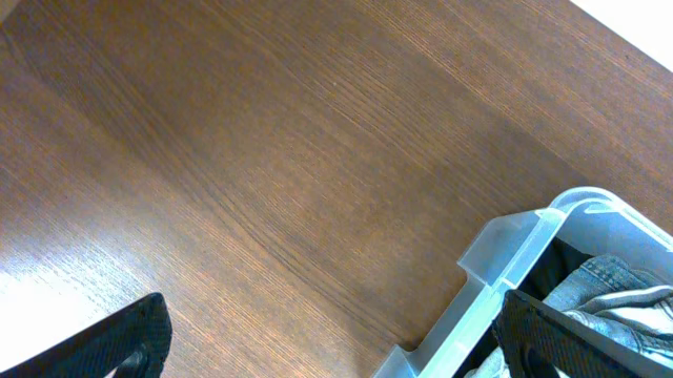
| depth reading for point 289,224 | 36 cm. |
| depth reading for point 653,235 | 23 cm. |
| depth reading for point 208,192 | 36 cm. |
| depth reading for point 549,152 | 36 cm. |
